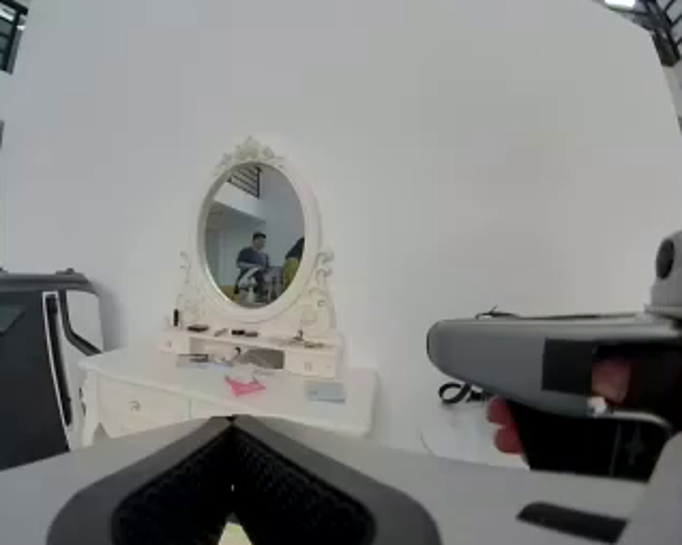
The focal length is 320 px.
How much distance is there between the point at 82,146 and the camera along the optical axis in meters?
1.330

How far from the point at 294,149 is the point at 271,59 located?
422 mm

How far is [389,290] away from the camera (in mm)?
1129

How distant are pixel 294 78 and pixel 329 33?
234mm

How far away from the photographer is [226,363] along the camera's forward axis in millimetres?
1070

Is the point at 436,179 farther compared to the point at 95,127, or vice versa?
the point at 95,127

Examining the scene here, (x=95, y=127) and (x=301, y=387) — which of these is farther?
(x=95, y=127)

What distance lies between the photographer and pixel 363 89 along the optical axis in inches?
43.98

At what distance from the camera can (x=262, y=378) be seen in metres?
0.962

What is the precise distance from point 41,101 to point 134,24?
92.7cm

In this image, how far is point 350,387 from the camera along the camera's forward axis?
0.960 metres

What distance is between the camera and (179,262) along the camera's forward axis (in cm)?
122.9

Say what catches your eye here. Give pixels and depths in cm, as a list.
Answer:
- dressing table [228,376]: 86.7 cm

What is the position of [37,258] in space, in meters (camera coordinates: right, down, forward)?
(-1.817, -0.080, 1.403)

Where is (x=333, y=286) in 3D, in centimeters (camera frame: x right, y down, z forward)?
(-2.5, 4.9, 115.4)

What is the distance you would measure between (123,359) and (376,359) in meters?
0.898

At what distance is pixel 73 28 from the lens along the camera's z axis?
1369 mm
